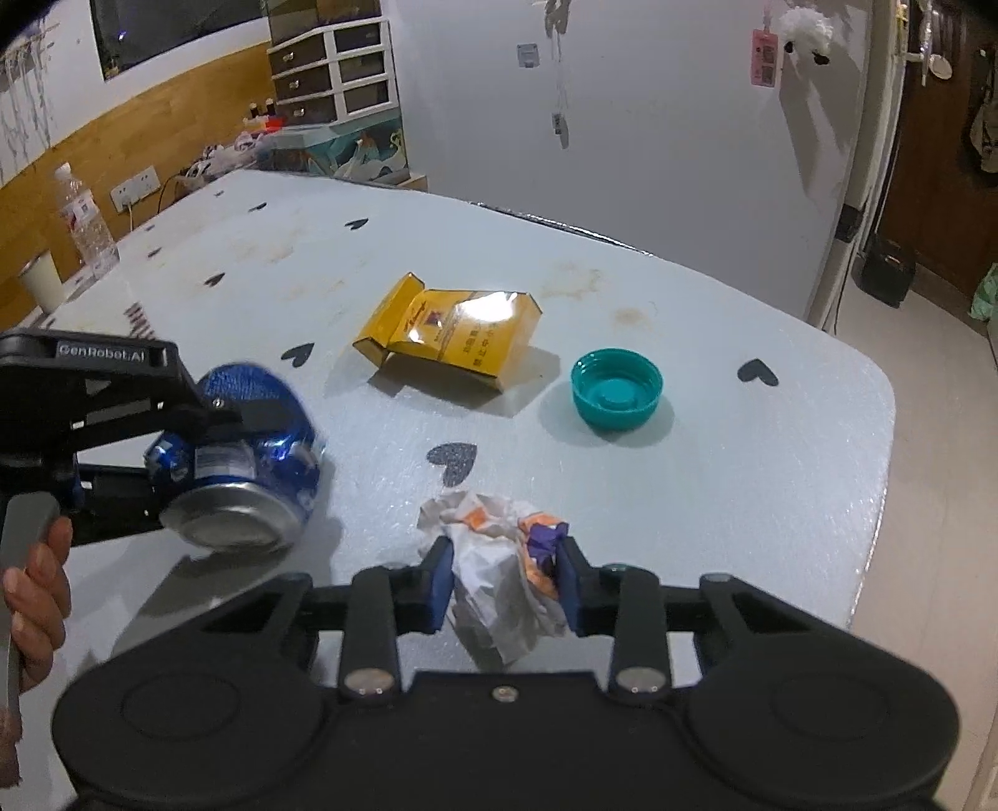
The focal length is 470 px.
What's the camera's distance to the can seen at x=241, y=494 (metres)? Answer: Approx. 0.169 metres
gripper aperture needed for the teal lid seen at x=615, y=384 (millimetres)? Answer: Approx. 50 millimetres
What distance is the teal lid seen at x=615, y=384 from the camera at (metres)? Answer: Approx. 0.258 metres
